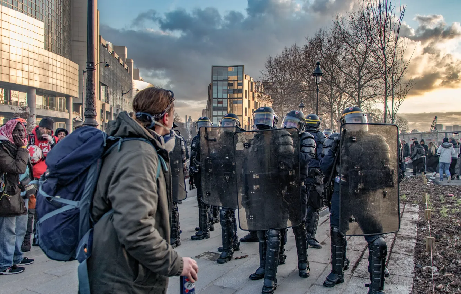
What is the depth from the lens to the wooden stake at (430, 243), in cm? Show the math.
Edge pixels: (430, 236), (430, 251)
True size across the line of sight ≈ 20.5 cm
Apparent size = 251 − 236 = 15 px
Focal length ≈ 320 px
Distance = focal length × true size ÷ apparent size = 320 × 20.5 ÷ 15 = 437.3 cm
